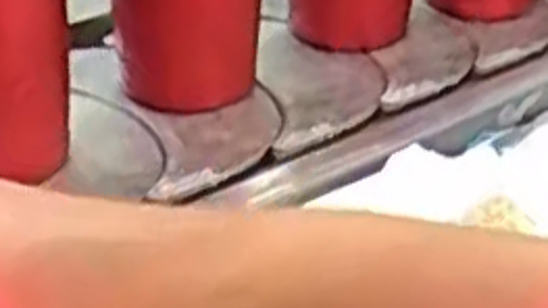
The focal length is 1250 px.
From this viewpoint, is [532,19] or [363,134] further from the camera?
[532,19]

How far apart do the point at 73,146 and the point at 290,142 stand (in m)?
0.115

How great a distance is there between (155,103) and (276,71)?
84 mm

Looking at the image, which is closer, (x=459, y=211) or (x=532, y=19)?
(x=459, y=211)

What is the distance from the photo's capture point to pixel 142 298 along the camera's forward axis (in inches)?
8.91

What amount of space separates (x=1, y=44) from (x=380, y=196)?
0.198 metres

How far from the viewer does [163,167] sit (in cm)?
65.7

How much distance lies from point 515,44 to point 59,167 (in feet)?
1.007

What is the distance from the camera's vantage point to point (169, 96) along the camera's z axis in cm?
71.9

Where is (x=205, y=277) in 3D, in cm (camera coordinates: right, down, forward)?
(-1.2, 2.2, 22.9)

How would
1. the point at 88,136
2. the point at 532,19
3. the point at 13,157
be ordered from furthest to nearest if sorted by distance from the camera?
the point at 532,19 → the point at 88,136 → the point at 13,157

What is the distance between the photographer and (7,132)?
61.9 centimetres

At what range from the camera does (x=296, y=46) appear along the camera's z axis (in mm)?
792

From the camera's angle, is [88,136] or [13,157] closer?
[13,157]

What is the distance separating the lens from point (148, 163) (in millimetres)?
666

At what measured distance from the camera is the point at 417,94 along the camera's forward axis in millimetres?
719

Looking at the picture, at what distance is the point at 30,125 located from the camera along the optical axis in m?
0.626

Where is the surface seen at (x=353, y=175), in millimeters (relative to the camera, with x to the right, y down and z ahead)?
(41, 11, 643)

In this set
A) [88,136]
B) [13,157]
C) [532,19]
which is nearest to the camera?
[13,157]

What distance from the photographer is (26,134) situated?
2.054 ft

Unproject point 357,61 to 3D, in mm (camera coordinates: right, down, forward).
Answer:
(51, -57, 771)

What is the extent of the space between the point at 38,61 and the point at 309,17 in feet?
0.741

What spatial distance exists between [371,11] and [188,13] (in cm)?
13.4
